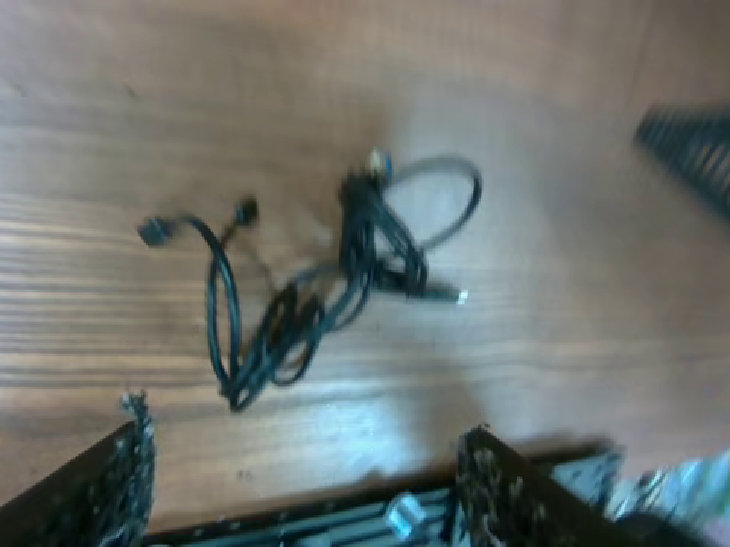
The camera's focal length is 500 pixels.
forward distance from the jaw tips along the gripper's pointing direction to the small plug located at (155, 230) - 21.5 centimetres
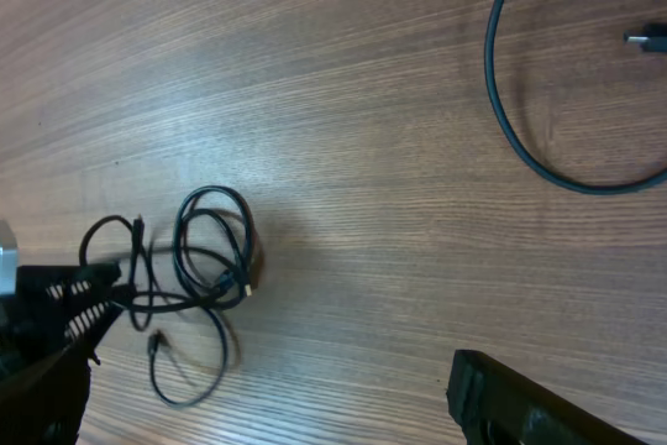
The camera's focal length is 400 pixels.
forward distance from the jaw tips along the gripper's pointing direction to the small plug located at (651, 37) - 18.9 centimetres
